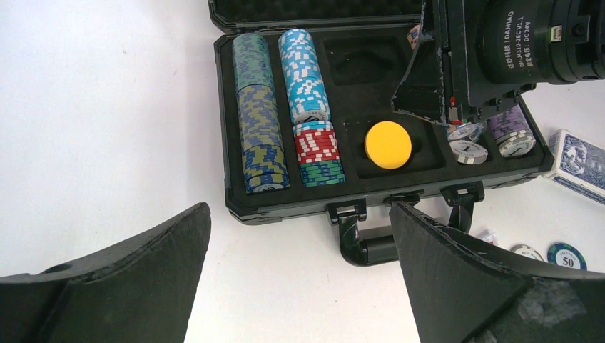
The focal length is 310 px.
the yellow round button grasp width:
4.9 cm
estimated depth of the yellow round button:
31.0 cm
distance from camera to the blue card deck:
35.6 cm
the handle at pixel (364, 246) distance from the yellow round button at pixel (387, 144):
10.4 cm
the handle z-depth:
29.0 cm
